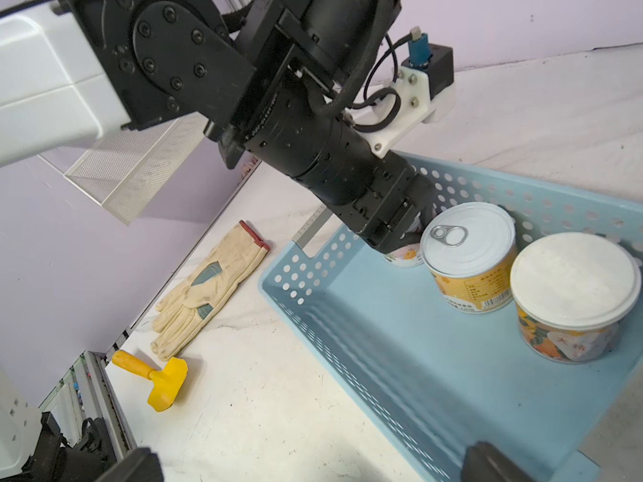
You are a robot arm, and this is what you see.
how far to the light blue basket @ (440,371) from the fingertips It measures 23.3 cm.
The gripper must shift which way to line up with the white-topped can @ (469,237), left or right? My answer: right.
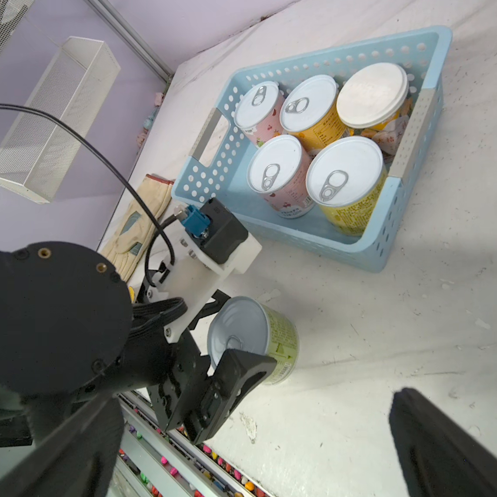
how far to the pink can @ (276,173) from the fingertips It measures 27.4 cm.
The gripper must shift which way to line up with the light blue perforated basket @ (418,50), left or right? My answer: right.
